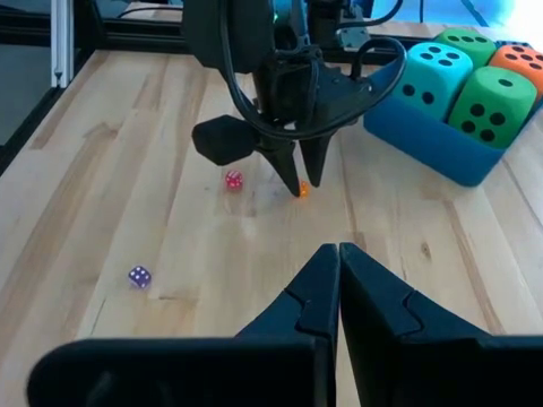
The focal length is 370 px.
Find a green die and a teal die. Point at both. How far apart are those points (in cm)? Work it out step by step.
Green die: at (491, 107), depth ≈ 43.1 cm
Teal die: at (439, 68), depth ≈ 44.7 cm
Offset across the image ≈ 7.6 cm
Depth offset = 44.7 - 43.1 = 1.6 cm
Distance = √(offset across the image² + depth offset²) = √(7.6² + 1.6²) = 7.8 cm
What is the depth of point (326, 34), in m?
0.571
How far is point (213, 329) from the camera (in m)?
0.299
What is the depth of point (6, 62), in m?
0.541
